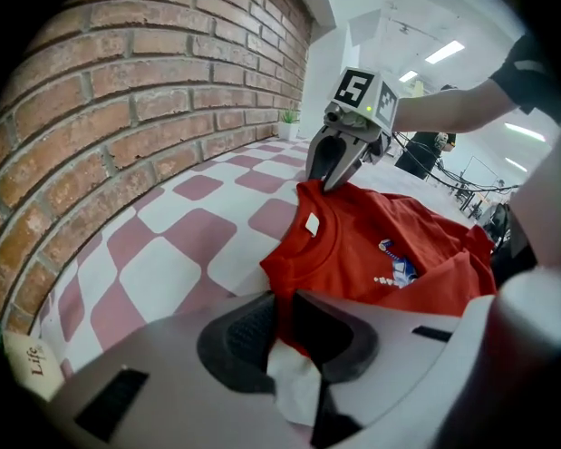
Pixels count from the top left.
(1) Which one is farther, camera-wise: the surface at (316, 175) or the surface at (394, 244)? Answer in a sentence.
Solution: The surface at (316, 175) is further away.
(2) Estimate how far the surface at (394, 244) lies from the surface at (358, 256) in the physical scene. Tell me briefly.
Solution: Straight line: 6.5 cm.
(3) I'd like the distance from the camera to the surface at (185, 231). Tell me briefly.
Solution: Somewhere near 15.0 cm.
